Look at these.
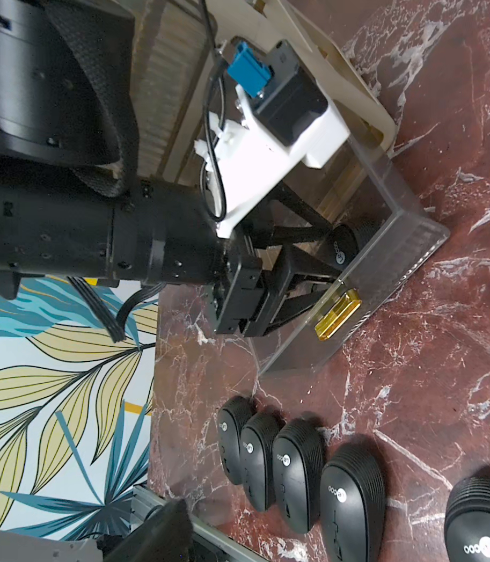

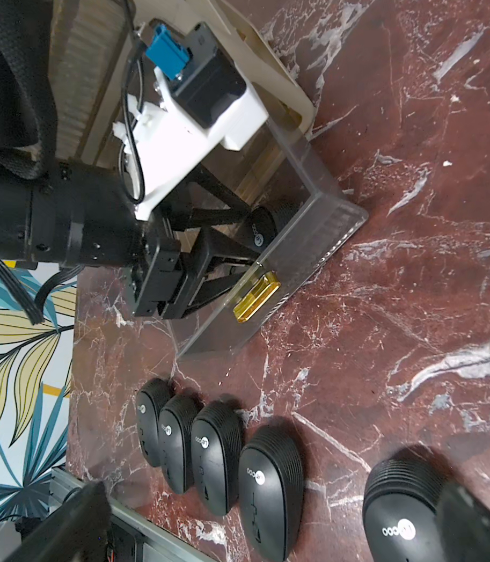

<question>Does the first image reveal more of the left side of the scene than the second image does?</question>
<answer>Yes.</answer>
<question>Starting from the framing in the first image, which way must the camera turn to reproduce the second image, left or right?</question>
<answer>Right.</answer>
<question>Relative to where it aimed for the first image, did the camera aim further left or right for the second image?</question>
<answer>Right.</answer>
